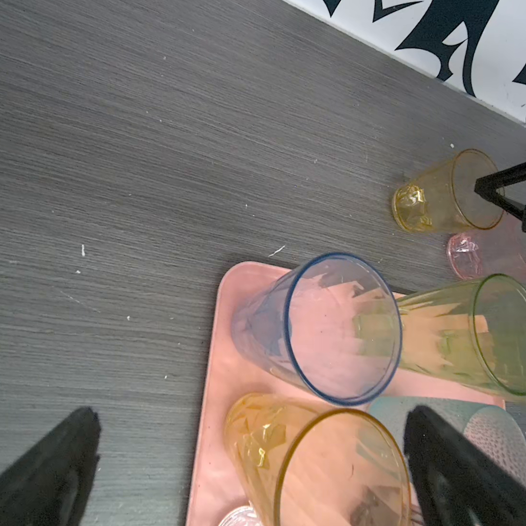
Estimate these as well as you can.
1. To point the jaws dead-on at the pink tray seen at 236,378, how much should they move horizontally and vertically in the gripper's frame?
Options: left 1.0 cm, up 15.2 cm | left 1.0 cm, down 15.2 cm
left 1.0 cm, down 15.2 cm
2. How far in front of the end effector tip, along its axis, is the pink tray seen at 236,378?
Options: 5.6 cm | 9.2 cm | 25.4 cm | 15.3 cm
15.3 cm
